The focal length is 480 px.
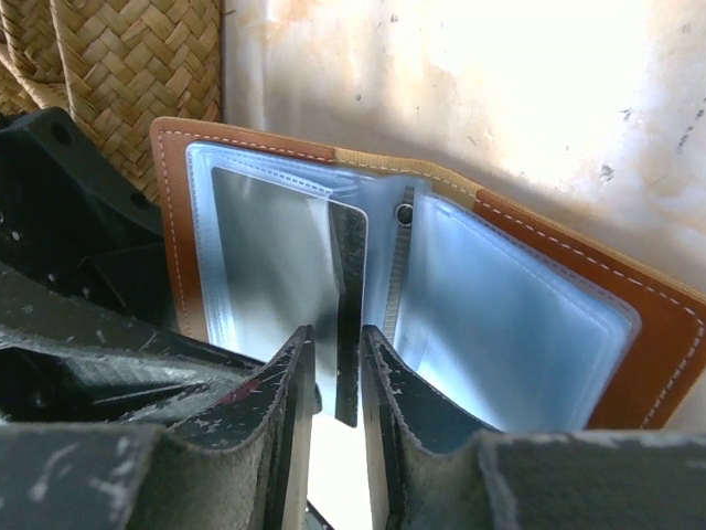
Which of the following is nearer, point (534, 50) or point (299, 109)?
point (534, 50)

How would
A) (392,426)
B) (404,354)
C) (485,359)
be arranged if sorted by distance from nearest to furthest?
1. (392,426)
2. (485,359)
3. (404,354)

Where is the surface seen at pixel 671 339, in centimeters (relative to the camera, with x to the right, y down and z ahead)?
(6.4, 1.5, 9.5)

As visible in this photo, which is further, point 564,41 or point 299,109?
point 299,109

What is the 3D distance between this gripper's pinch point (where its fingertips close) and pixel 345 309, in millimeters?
10

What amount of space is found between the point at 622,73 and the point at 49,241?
0.563 feet

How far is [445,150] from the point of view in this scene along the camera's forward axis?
0.130 metres

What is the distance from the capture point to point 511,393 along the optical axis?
0.123 meters

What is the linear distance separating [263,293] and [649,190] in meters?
0.112

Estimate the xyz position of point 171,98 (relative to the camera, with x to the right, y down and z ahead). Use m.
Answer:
(-0.073, -0.066, 0.190)

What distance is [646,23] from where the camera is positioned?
88mm

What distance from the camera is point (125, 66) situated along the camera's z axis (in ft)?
0.569

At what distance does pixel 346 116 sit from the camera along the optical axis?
15.5 centimetres

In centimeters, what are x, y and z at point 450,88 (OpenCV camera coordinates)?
(2.5, -4.5, 12.3)

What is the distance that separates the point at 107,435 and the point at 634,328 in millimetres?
98

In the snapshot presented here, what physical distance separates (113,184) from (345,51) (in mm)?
92

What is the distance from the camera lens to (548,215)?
0.371 feet

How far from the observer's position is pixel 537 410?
0.386ft

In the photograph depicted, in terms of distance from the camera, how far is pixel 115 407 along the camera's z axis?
0.143 meters

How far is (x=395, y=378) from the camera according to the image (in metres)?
0.099

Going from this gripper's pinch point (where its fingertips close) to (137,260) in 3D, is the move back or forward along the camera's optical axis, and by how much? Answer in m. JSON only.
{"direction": "forward", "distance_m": 0.022}

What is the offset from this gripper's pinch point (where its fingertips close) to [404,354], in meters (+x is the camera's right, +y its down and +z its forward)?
(0.021, 0.007, 0.001)

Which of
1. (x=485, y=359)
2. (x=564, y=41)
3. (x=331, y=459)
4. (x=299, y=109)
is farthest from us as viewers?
(x=331, y=459)

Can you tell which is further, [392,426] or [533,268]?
[533,268]

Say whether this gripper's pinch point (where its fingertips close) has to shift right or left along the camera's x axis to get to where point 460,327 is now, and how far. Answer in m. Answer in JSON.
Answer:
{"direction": "right", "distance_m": 0.034}

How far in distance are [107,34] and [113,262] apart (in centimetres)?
7.9

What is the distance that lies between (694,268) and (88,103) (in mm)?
191
